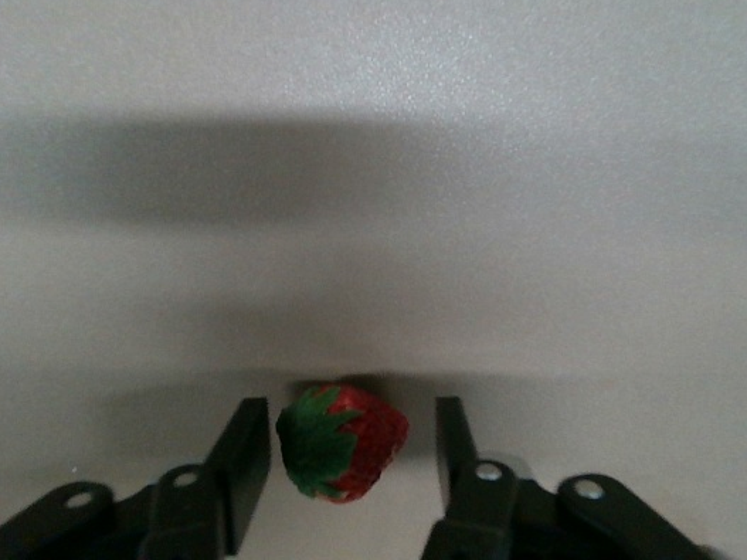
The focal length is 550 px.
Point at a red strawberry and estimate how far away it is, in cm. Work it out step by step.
Position in the image: (339, 433)
Edge pixels: (299, 488), (368, 393)
Size in pixels = √((368 − 299)² + (488 − 393)²) = 117 px
True size ≈ 3.1 cm
Distance from the camera = focal length × true size ÷ size in pixels = 550 × 3.1 ÷ 117 = 14.6 cm
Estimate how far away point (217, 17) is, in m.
0.148
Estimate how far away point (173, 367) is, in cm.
16.5
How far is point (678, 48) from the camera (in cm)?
15.6
